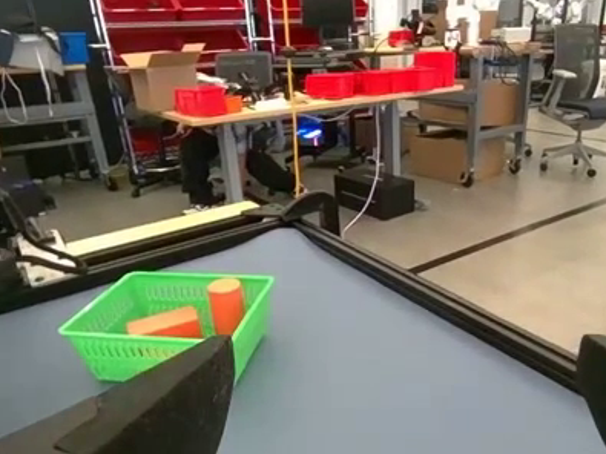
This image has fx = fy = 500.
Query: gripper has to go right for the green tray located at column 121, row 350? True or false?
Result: False.
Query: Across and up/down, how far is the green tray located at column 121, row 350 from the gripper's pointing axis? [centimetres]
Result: Left by 19.9 centimetres, then down by 14.2 centimetres.
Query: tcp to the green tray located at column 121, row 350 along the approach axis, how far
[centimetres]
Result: 24.6 centimetres.
